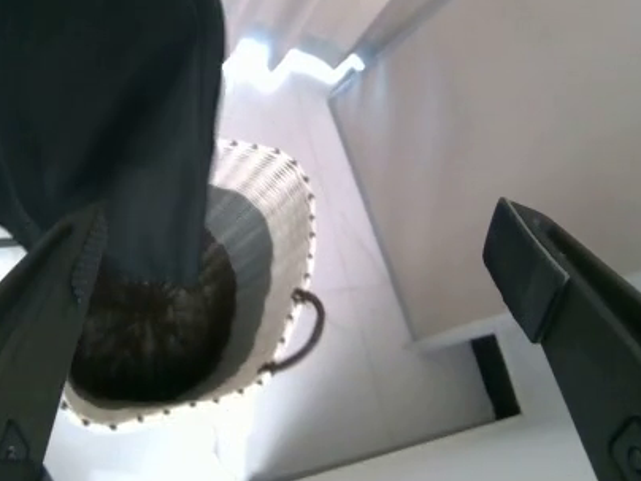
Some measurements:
In this photo, of pixel [441, 96] and pixel [294, 434], the one closer to the camera is pixel [294, 434].
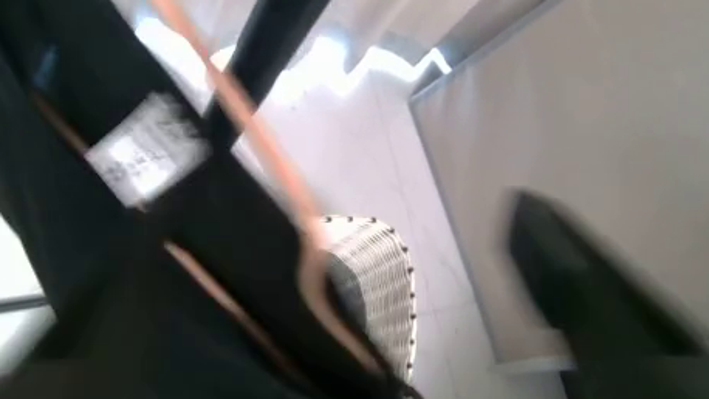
In this photo, of pixel [666, 22] and pixel [339, 75], the one closer to the camera is pixel [666, 22].
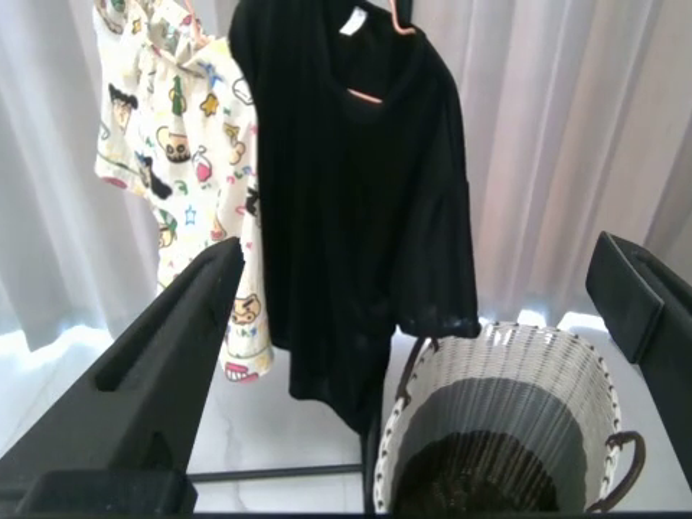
In this photo, of pixel [317, 159] and pixel [23, 94], the one closer to the camera is pixel [317, 159].
